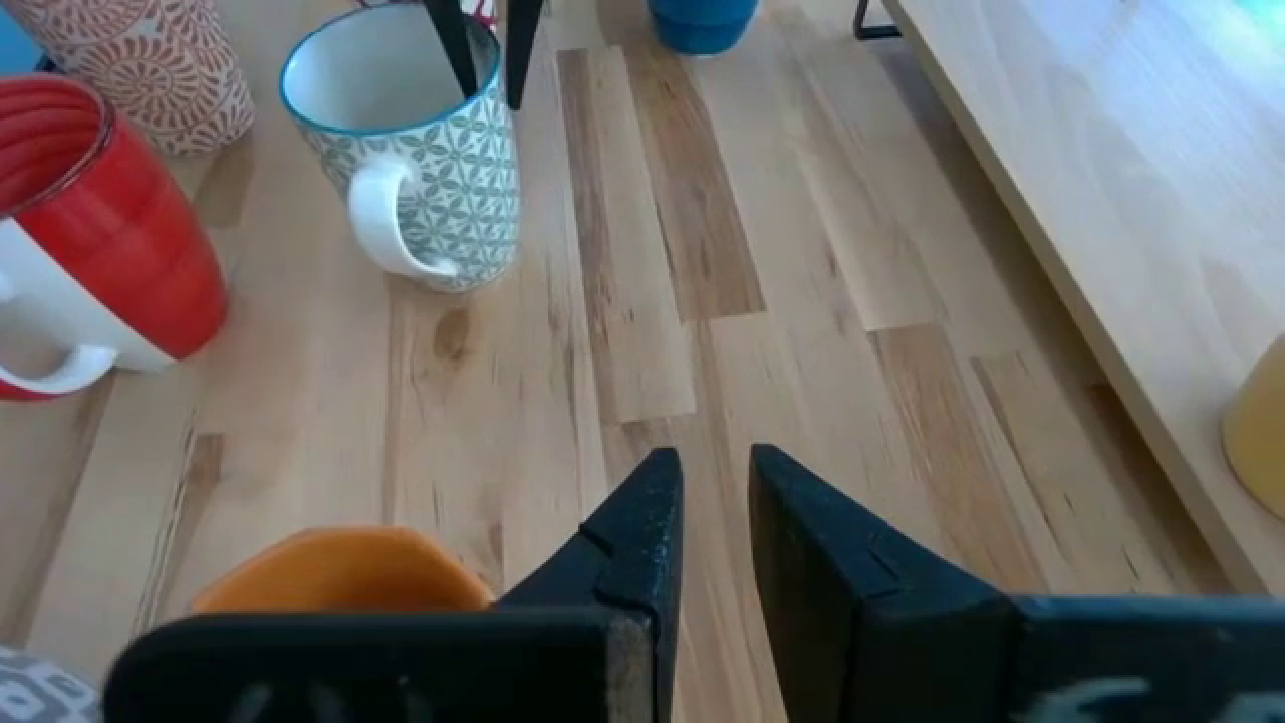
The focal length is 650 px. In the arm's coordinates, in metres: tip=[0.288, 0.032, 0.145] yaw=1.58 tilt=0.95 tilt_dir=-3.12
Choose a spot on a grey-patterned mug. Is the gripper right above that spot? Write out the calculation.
Grey-patterned mug: pixel (412, 141)
Going straight down, the gripper lands at: (691, 651)
Gap right in the picture: about -0.102 m
Gap up in the picture: about 0.154 m
Picture right, in the arm's axes = (cos(yaw), sin(yaw)) = (cos(1.58), sin(1.58)) = (-0.009, 1.000)
Picture up, in the arm's axes = (-sin(yaw), cos(yaw)) = (-1.000, -0.009)
Move = gap right * picture right + gap up * picture up = -0.102 * (-0.009, 1.000) + 0.154 * (-1.000, -0.009) = (-0.153, -0.103) m
Goal = tip + move = (0.288, 0.032) + (-0.153, -0.103) = (0.135, -0.071) m
Length of the move = sqrt((-0.153)^2 + (-0.103)^2) = 0.184 m
Lined up (within 0.02 m)? 0.184 >= 0.02, so no
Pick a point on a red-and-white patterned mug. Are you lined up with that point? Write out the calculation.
Red-and-white patterned mug: pixel (109, 264)
Going straight down, the gripper lands at: (691, 651)
Gap right in the picture: about -0.219 m
Gap up in the picture: about 0.120 m
Picture right, in the arm's axes = (cos(yaw), sin(yaw)) = (cos(1.58), sin(1.58)) = (-0.009, 1.000)
Picture up, in the arm's axes = (-sin(yaw), cos(yaw)) = (-1.000, -0.009)
Move = gap right * picture right + gap up * picture up = -0.219 * (-0.009, 1.000) + 0.120 * (-1.000, -0.009) = (-0.118, -0.220) m
Goal = tip + move = (0.288, 0.032) + (-0.118, -0.220) = (0.170, -0.188) m
Length of the move = sqrt((-0.118)^2 + (-0.220)^2) = 0.250 m
Lined up (within 0.02 m)? 0.250 >= 0.02, so no
